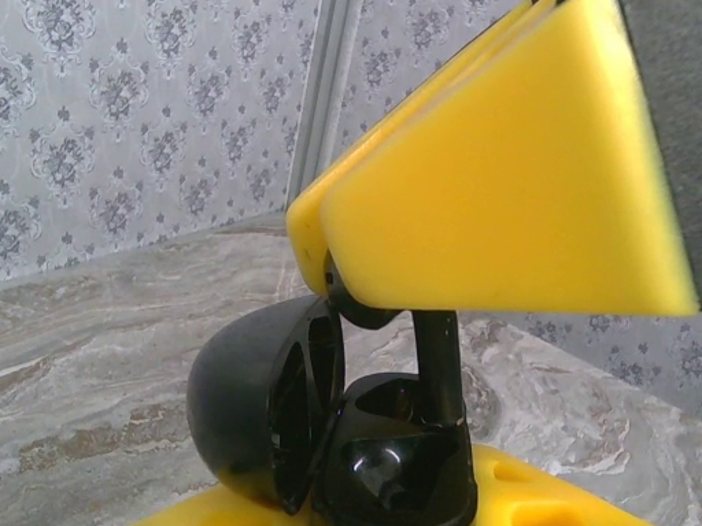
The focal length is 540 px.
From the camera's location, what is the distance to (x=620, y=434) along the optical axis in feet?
1.63

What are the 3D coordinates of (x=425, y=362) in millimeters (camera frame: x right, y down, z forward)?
(11, 15, 79)

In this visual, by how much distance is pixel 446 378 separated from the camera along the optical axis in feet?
0.26

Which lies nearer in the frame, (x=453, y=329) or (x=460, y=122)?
(x=460, y=122)

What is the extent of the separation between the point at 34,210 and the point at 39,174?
0.04m

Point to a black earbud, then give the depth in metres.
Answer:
[438, 356], 0.077 metres

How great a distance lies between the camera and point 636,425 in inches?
20.31

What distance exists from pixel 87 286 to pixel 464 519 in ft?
1.79

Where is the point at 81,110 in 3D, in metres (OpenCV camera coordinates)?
(-0.260, -0.148, 0.537)

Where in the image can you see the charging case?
(353, 467)

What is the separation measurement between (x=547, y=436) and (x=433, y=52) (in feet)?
1.62

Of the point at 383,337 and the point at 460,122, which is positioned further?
the point at 383,337

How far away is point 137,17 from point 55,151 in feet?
0.51

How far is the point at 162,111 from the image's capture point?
61.4 centimetres

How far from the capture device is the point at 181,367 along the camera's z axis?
0.46 metres

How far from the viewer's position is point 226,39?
64.8cm

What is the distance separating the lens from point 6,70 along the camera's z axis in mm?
473

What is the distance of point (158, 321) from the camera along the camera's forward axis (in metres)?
0.51

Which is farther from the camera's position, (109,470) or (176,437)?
(176,437)
